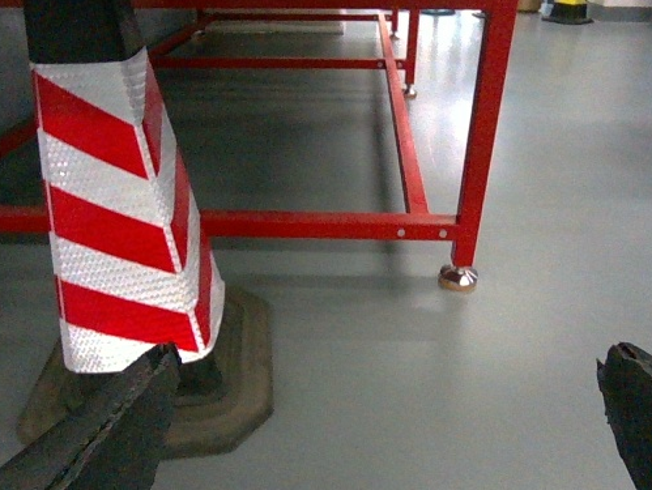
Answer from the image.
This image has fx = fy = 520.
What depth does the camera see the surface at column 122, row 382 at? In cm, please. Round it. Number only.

9

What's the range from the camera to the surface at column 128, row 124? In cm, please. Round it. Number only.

61

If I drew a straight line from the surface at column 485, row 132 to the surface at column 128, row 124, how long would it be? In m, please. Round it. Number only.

0.59

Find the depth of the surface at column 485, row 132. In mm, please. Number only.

902

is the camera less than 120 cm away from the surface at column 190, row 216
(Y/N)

Y.

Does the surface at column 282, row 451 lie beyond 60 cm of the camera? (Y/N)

Y.

